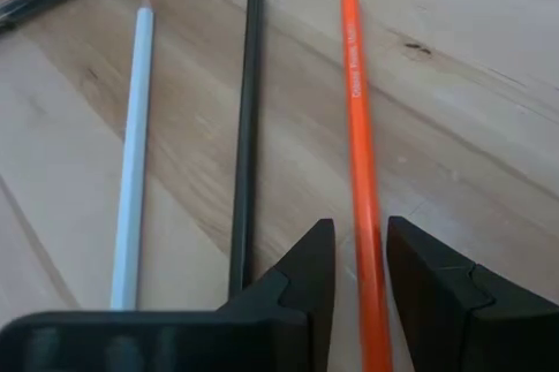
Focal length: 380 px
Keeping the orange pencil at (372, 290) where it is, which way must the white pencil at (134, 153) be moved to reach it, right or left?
right

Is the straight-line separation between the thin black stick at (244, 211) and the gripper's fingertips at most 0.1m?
yes

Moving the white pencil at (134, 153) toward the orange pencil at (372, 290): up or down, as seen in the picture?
down

